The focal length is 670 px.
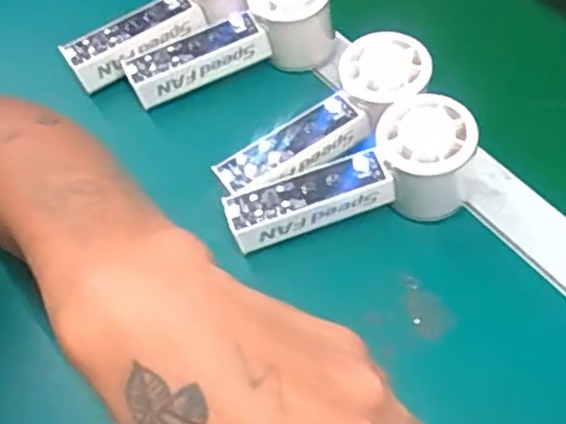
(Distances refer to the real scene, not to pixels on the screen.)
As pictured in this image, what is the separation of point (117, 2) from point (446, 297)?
1.315 feet

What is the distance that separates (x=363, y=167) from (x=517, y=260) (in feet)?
0.35

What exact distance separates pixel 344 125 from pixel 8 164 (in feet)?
0.61

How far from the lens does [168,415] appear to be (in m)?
0.21

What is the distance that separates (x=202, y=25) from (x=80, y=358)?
323mm

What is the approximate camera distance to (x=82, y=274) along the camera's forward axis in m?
0.23

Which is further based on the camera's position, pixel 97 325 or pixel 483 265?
pixel 483 265

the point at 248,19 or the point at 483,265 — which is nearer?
the point at 483,265

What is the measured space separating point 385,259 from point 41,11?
393 millimetres

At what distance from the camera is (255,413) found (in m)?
0.21

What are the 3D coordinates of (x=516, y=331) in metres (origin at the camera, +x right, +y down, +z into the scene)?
(0.131, 0.067, 0.367)

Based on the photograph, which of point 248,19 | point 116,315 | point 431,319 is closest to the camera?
point 116,315

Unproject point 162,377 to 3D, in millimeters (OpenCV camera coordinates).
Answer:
(-36, 50, 213)

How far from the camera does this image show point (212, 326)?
21.6 centimetres

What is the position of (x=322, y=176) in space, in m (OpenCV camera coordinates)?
(0.023, -0.021, 0.393)

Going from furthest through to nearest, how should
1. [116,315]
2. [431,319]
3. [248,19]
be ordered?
1. [248,19]
2. [431,319]
3. [116,315]

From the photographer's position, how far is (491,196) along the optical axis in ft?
1.37

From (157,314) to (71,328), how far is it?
0.095ft

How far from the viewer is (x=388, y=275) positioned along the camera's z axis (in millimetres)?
387

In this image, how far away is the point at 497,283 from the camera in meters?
0.38

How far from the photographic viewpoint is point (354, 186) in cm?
38.3

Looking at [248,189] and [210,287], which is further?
[248,189]

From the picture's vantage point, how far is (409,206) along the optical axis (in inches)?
16.21
